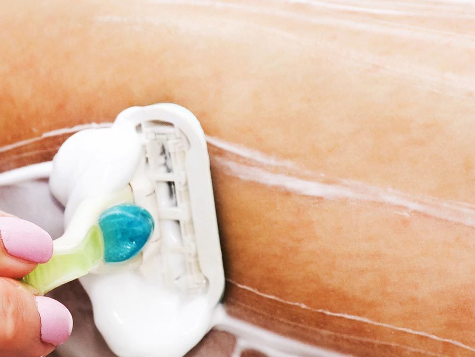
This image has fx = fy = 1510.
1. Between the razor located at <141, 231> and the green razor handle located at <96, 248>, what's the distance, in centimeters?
I get 0.9 cm.
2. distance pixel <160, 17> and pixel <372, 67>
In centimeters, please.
That's roughly 4.5 cm.
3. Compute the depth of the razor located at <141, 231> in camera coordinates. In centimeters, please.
Depth: 29.4 cm.
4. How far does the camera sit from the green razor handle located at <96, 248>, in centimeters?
About 29.3 cm.
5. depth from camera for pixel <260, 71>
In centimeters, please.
Depth: 30.3 cm.
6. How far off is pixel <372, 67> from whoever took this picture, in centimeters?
Roughly 30.0 cm from the viewpoint.
